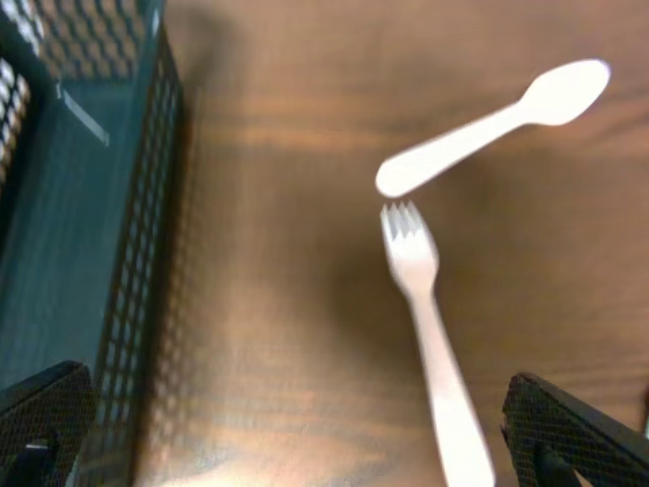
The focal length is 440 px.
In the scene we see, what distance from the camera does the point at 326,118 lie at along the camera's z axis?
0.958 ft

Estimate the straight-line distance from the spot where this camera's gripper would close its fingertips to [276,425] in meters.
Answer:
0.148

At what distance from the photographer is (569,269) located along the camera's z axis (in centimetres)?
25.6

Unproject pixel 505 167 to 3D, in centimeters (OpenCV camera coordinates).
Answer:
(11.1, -4.7, 27.8)

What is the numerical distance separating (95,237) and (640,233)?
323 mm

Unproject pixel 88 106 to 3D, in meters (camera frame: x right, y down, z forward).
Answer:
(-0.165, -0.096, 0.294)

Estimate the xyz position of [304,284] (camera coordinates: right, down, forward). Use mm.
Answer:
(-12, 24, 254)

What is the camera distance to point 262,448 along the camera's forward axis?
22.5cm

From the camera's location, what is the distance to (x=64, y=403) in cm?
8.4

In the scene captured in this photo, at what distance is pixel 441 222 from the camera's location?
266 mm

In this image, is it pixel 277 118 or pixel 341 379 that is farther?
pixel 277 118

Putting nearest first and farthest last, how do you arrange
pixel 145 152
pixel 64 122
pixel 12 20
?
pixel 145 152
pixel 12 20
pixel 64 122

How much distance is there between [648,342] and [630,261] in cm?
4.5

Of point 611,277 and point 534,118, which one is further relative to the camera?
point 534,118

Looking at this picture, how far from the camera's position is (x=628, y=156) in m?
0.280

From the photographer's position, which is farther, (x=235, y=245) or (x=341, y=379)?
(x=235, y=245)

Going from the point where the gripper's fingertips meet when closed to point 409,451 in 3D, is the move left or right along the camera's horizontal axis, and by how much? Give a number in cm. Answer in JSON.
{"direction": "right", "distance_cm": 4.9}

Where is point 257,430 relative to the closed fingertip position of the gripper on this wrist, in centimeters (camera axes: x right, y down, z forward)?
(-2.8, 6.4, 13.3)

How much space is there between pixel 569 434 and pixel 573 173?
24.1 centimetres

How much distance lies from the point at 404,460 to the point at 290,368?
7.4 cm

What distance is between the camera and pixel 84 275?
0.831 ft

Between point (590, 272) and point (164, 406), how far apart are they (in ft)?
0.812

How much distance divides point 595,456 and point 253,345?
0.192 metres

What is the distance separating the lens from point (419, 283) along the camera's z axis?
0.813 feet

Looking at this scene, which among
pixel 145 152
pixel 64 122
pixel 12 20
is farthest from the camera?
pixel 64 122

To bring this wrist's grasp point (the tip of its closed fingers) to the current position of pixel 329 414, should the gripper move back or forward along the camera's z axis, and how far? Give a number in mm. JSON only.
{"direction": "forward", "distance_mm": 136}

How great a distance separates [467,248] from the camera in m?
0.261
